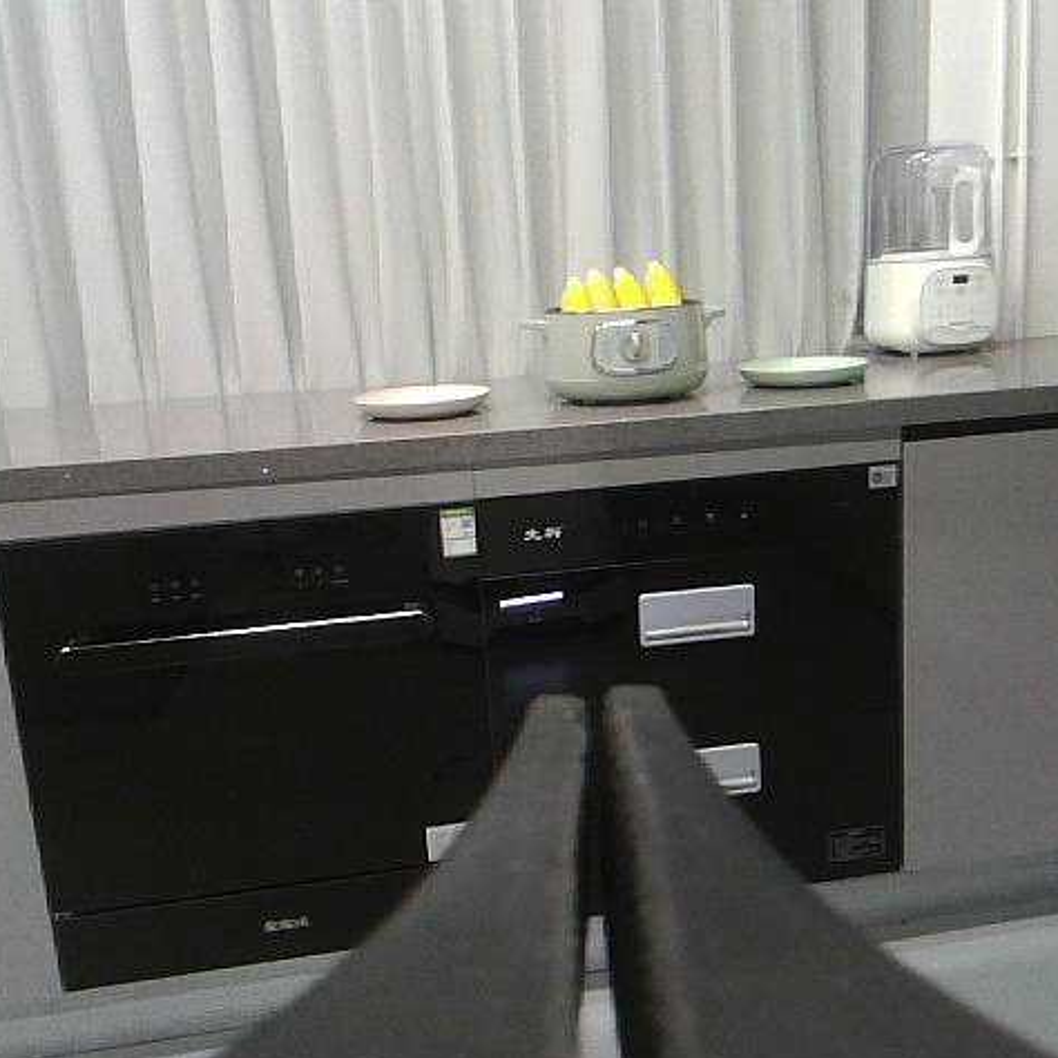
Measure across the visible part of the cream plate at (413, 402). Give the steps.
Real span ≈ 18.4 cm
Opposite edges: (356, 402), (485, 402)
Span in pixels = 485 − 356 = 129 px
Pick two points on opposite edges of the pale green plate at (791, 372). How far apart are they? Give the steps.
Real span ≈ 17.9 cm
Opposite edges: (742, 375), (864, 369)
Span in pixels = √((864 − 742)² + (375 − 369)²) = 122 px
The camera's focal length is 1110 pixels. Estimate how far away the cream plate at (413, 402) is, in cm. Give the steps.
Distance from the camera = focal length × real span / span in pixels = 1110 × 18.4 / 129 = 158.3 cm
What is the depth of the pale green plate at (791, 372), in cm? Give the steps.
Distance from the camera = focal length × real span / span in pixels = 1110 × 17.9 / 122 = 162.9 cm
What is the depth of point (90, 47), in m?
1.83
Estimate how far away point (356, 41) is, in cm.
186.9
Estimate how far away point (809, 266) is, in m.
2.05
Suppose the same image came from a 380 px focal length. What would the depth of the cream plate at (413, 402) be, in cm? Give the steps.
Distance from the camera = focal length × real span / span in pixels = 380 × 18.4 / 129 = 54.2 cm
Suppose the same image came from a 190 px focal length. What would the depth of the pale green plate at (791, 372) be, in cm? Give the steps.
Distance from the camera = focal length × real span / span in pixels = 190 × 17.9 / 122 = 27.9 cm
